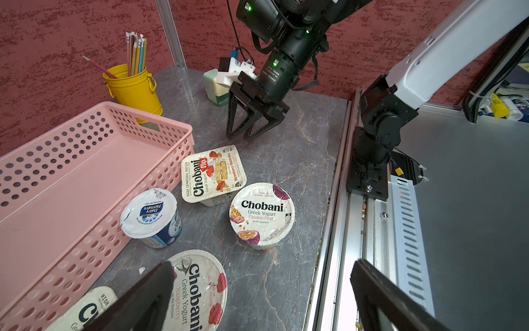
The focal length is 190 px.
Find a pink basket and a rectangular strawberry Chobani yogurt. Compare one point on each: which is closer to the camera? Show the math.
Pink basket: at (72, 177), depth ≈ 38.4 cm
Rectangular strawberry Chobani yogurt: at (213, 176), depth ≈ 33.7 cm
Depths: 33.7 < 38.4
Closer: rectangular strawberry Chobani yogurt
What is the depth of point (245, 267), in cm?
27.4
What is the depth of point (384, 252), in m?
0.286
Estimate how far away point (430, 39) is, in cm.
24.6
